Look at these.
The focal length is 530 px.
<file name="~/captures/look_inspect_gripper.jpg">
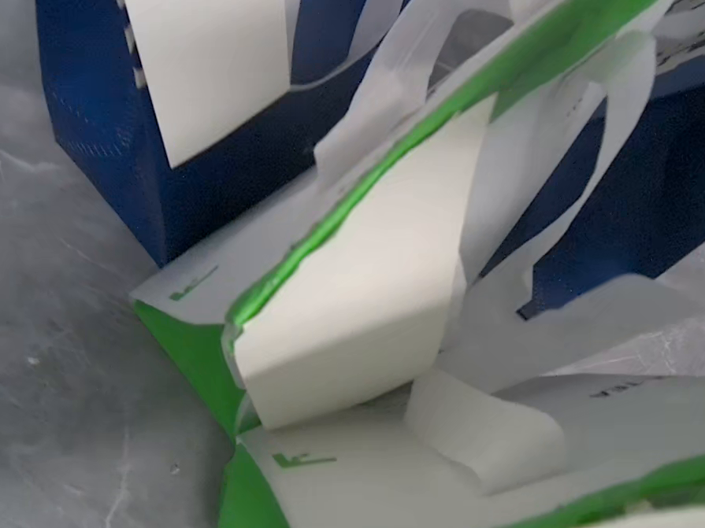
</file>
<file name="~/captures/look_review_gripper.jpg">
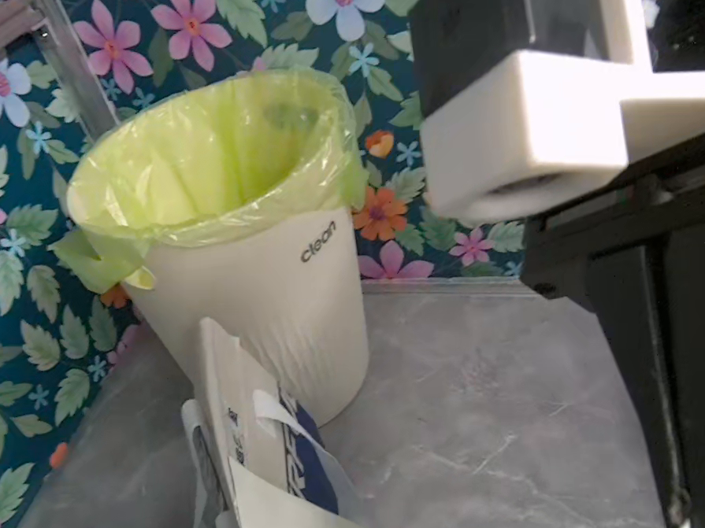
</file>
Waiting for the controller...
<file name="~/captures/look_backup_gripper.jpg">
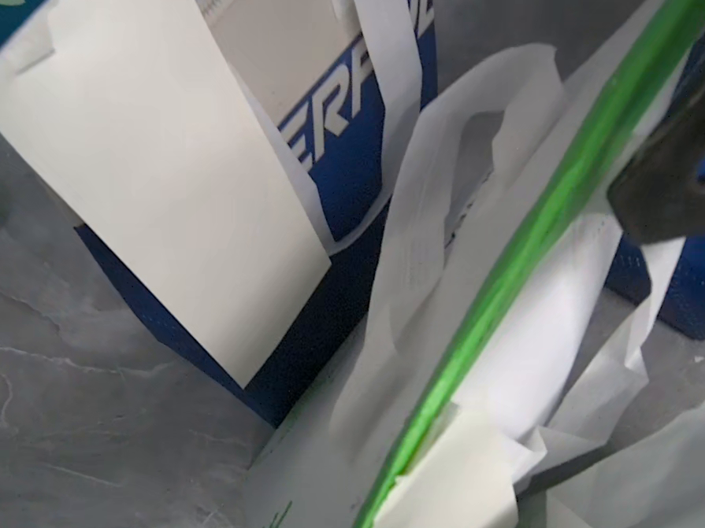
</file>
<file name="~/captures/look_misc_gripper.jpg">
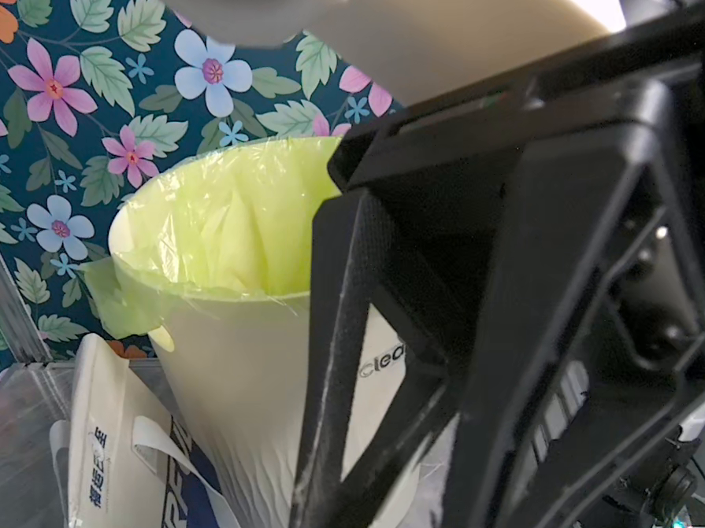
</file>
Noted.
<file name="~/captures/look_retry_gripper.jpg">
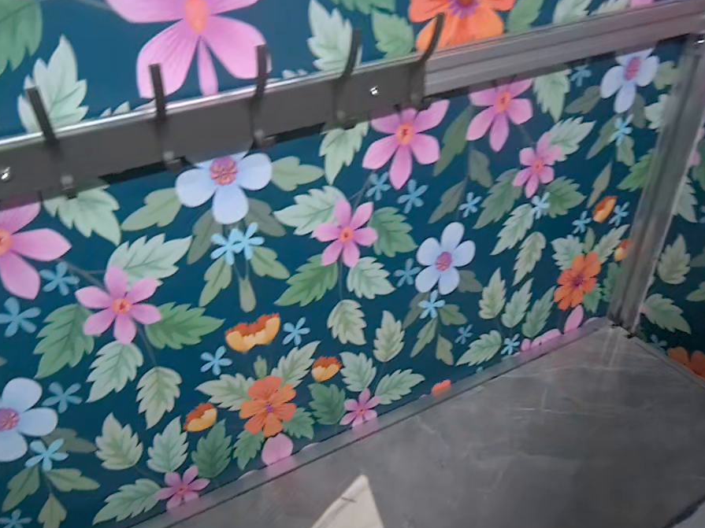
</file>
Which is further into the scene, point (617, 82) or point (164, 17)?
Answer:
point (617, 82)
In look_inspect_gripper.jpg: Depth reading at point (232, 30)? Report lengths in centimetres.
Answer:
22.7
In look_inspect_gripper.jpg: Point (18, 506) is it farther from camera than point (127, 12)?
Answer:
Yes
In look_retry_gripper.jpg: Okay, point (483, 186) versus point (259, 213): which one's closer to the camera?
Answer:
point (259, 213)
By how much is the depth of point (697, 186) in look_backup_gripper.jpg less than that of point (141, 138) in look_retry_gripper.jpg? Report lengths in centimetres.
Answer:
29.4
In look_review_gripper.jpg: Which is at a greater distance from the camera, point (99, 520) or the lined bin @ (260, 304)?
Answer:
point (99, 520)
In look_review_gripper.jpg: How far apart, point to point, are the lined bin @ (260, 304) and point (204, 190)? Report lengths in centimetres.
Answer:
23.2
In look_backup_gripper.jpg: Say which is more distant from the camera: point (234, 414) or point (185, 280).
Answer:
point (234, 414)
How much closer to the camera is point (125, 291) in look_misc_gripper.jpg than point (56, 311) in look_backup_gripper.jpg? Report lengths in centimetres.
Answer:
6.6
